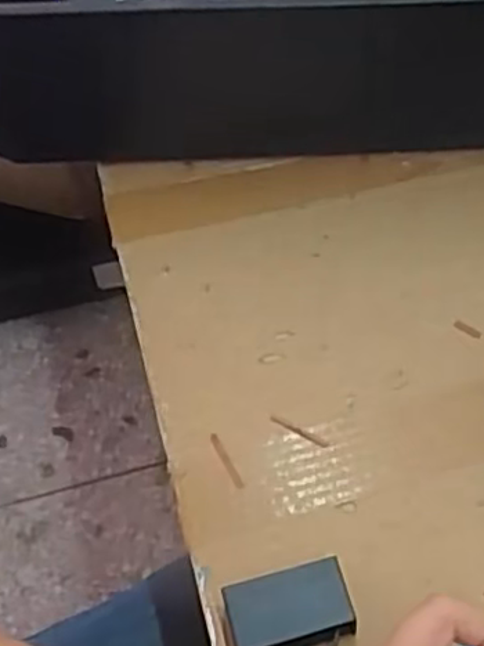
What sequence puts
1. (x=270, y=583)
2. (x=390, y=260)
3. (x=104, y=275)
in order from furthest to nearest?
(x=104, y=275)
(x=390, y=260)
(x=270, y=583)

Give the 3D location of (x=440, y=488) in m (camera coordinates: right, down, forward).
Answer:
(0.090, 0.075, 0.359)

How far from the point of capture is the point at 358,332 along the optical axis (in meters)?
0.42

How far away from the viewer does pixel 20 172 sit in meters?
1.47

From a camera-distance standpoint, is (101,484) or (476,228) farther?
(101,484)

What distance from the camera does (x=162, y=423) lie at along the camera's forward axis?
40.0 centimetres

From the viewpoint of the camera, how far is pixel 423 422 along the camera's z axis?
387 millimetres

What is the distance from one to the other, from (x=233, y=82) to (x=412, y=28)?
105 millimetres

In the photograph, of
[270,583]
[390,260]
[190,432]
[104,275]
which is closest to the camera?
[270,583]

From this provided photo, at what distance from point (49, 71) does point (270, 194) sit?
0.454 feet

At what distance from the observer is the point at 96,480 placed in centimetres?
127.8

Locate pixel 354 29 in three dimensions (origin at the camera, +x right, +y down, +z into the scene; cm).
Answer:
(6.2, -15.6, 45.3)

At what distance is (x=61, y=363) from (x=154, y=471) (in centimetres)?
27.5

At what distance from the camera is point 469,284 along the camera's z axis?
44.0 cm

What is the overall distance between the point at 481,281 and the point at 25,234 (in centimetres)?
131.6

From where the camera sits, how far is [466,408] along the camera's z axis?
0.39 metres

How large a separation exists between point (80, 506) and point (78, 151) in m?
0.82

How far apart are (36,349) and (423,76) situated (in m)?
1.08

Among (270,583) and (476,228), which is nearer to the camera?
(270,583)

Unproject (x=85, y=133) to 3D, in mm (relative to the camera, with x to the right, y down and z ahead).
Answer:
(-91, -111, 518)

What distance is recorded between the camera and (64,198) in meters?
1.50

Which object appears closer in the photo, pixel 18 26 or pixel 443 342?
pixel 443 342

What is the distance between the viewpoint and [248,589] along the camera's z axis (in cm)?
32.1
